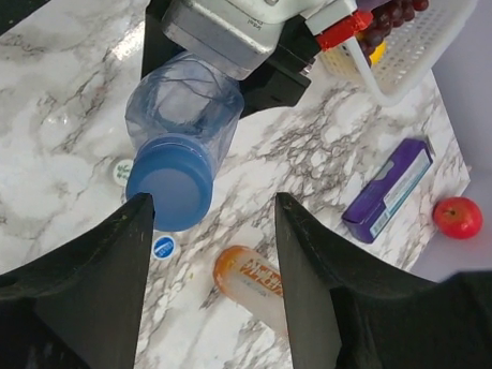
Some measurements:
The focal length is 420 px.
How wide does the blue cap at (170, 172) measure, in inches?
1.2 inches

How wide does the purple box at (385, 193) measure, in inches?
2.2 inches

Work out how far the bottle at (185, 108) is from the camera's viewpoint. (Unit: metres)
0.197 metres

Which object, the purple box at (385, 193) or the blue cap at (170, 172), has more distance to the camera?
the purple box

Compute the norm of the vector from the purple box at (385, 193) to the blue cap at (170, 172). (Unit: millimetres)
556 millimetres

